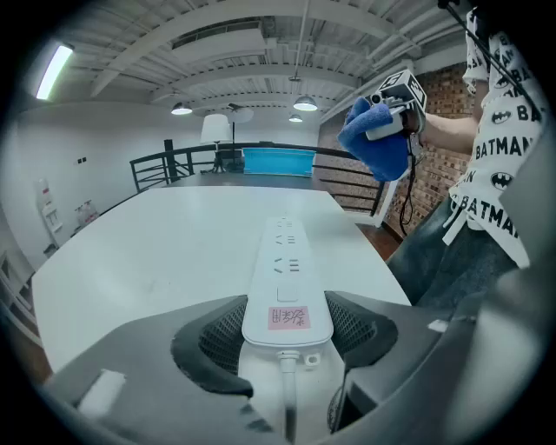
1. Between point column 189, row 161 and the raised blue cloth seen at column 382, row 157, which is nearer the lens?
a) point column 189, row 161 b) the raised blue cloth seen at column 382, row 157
b
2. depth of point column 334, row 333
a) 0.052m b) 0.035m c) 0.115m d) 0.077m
d
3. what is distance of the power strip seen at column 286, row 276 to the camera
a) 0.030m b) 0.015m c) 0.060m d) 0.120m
d
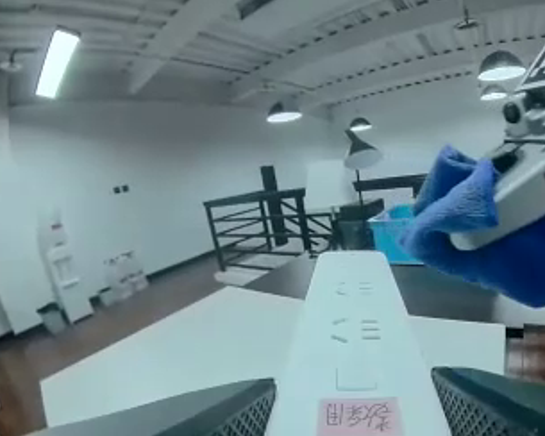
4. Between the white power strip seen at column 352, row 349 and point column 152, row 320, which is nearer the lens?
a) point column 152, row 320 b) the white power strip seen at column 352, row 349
b
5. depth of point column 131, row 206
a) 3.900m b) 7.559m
a
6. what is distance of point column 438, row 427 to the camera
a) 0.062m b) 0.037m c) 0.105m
a
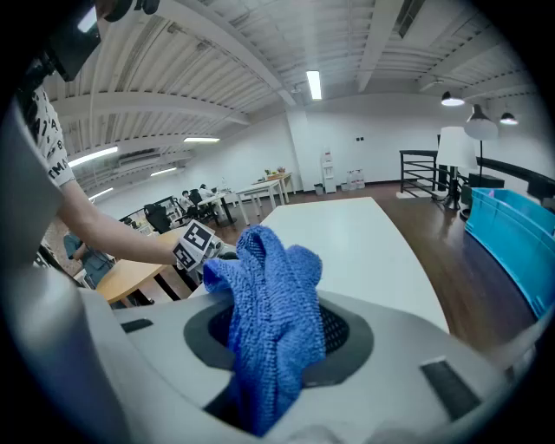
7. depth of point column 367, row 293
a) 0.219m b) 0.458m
a
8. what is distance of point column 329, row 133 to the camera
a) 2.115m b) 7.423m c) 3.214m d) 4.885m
c
